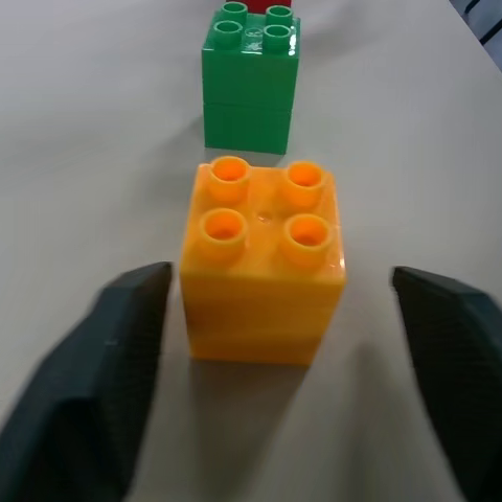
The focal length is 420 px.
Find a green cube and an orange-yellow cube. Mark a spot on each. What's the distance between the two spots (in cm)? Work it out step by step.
Green cube: pixel (249, 90), depth ≈ 14.0 cm
Orange-yellow cube: pixel (263, 263), depth ≈ 7.9 cm
Offset in the image plane ≈ 5.7 cm
Depth offset = 14.0 − 7.9 = 6.1 cm
Straight-line distance = √(offset in the image plane² + depth offset²) = √(5.7² + 6.1²) = 8.3 cm
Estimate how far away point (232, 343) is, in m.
0.094
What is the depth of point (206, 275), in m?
0.078
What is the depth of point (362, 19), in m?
0.229
